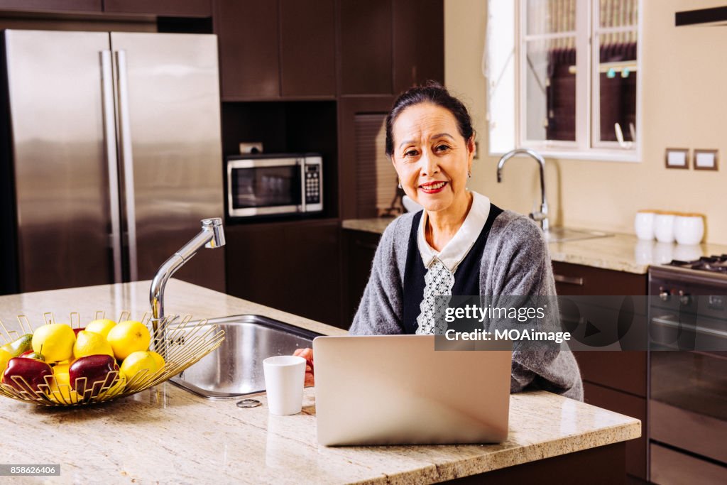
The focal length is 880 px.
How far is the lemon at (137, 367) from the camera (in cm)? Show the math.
Edge pixels: (121, 375), (160, 362)
True size ≈ 7.9 cm
Size in pixels = √((160 − 121)² + (375 − 362)²) = 41 px
Depth = focal length × true size / size in pixels = 880 × 7.9 / 41 = 169.6 cm
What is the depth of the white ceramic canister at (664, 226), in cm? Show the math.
Edge pixels: (664, 213), (664, 243)
True size ≈ 12.7 cm
Size in pixels = 243 − 213 = 30 px
Depth = focal length × true size / size in pixels = 880 × 12.7 / 30 = 372.5 cm
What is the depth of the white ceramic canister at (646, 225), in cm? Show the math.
Edge pixels: (644, 210), (644, 240)
True size ≈ 13.2 cm
Size in pixels = 240 − 210 = 30 px
Depth = focal length × true size / size in pixels = 880 × 13.2 / 30 = 387.2 cm
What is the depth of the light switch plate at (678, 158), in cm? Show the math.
Edge pixels: (664, 158), (689, 158)
True size ≈ 10.4 cm
Size in pixels = 689 − 664 = 25 px
Depth = focal length × true size / size in pixels = 880 × 10.4 / 25 = 366.1 cm
